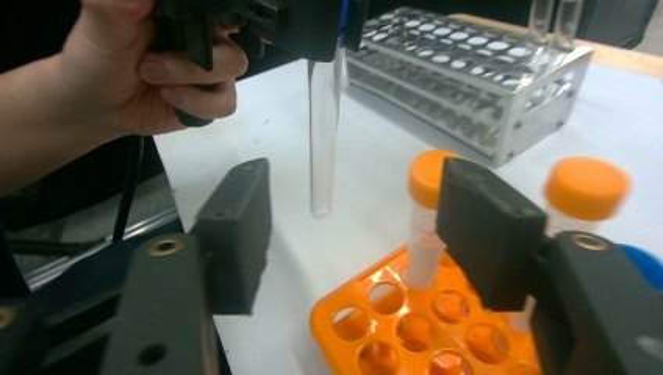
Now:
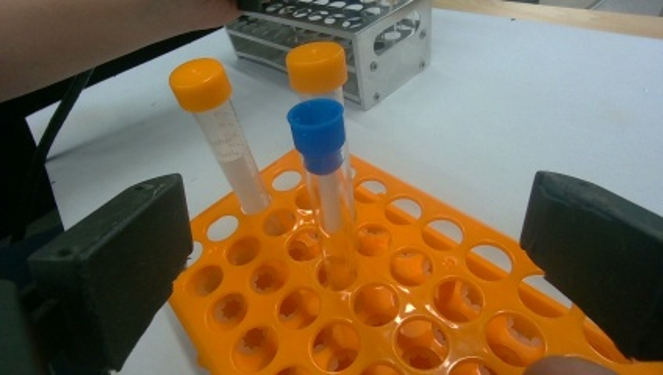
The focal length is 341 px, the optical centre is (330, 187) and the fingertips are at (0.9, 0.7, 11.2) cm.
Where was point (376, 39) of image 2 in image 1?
[527, 99]
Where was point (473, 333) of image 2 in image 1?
out of view
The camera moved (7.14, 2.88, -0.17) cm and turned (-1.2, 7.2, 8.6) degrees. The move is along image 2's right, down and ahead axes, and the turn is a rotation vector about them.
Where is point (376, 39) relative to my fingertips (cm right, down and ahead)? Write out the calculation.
Match in image 1: (527, 99)
Lens distortion: small
With the camera's turn undone = (527, 99) rotated by (1.2, -7.2, -8.6) degrees = (460, 73)
Shift in x = 460 - 376 = 84 px
Pixels from centre = 460 - 330 = 130 px
Depth = (focal length * move right - pixels from centre * move ahead) / shift = (341 * 7.14 - 130 * (-0.17)) / 84 = (2434.74 - (-22.1)) / 84 = 2456.84 / 84 = 29.2 cm
Right of the camera = (x - centre x) * depth / focal length = (376 - 330) * 29.2 / 341 = 3.9 cm
Down from the camera = (y - centre y) * depth / focal length = (39 - 187) * 29.2 / 341 = -12.7 cm
Offset = (right, down, depth) - fingertips = (3.9, -12.7, 29.2) - (0.9, 0.7, 11.2) = (3.0, -13.4, 18.0) cm
Between the fingers? no
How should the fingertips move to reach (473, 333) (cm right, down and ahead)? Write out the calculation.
Match in image 1: out of view, so can't triangulate
Depth ≈ 12.1 cm
Right of the camera = (x - centre x) * depth / focal length = (473 - 330) * 12.1 / 341 = 5.1 cm
Down from the camera = (y - centre y) * depth / focal length = (333 - 187) * 12.1 / 341 = 5.2 cm
Offset = (right, down, depth) - fingertips = (5.1, 5.2, 12.1) - (0.9, 0.7, 11.2) = (4.2, 4.5, 0.9) cm
Between the fingers? no
